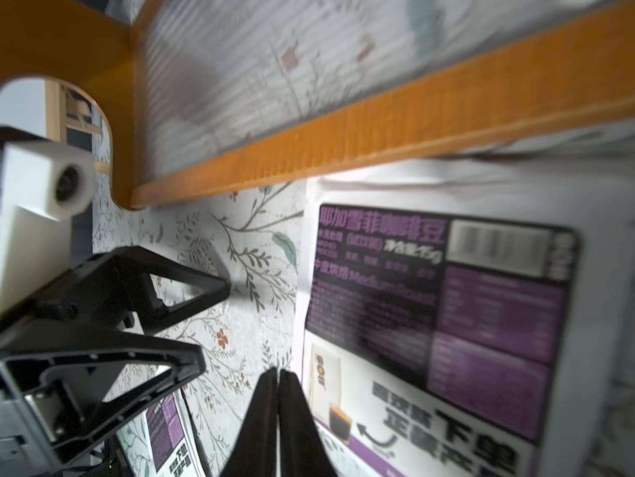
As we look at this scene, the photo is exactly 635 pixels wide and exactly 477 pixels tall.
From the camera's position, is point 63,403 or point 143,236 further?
point 143,236

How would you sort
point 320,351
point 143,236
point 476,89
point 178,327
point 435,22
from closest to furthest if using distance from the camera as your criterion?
point 476,89, point 435,22, point 320,351, point 178,327, point 143,236

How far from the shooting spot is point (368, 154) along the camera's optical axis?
0.299 feet

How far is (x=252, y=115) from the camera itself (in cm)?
16.2

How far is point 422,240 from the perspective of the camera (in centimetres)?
9.9

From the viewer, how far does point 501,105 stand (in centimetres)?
7.1

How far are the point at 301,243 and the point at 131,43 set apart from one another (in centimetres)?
29.5

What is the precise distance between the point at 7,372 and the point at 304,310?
125mm

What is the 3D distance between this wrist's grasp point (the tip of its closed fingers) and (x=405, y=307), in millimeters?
52

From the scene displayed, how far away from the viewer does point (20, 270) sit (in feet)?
0.354

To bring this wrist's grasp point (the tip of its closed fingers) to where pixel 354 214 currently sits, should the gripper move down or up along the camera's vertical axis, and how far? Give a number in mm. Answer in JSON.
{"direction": "up", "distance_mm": 59}

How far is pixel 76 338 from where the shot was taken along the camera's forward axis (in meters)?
0.102

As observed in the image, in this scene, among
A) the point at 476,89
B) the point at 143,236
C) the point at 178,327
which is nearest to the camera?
the point at 476,89

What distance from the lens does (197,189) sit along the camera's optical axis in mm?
165

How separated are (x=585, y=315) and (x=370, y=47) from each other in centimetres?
10.6

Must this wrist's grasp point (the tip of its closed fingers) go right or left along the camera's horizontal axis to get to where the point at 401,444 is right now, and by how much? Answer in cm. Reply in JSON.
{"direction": "right", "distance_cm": 4.4}

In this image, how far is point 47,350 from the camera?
0.094m

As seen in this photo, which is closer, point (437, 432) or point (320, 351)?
point (437, 432)

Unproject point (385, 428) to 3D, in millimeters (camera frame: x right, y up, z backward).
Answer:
(26, -71, -113)

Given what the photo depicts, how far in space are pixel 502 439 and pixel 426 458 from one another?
29 millimetres

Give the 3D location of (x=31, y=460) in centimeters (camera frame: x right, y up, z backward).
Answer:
(-12.7, -9.3, -10.4)

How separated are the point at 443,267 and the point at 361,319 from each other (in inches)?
1.60

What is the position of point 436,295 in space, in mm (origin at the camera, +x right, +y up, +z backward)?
(39, -18, -97)

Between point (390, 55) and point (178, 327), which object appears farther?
point (178, 327)

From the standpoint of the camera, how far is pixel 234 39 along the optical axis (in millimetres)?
171

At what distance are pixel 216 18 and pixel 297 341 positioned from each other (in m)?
0.215

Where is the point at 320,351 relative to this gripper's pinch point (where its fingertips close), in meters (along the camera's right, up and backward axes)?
(0.013, -0.003, -0.039)
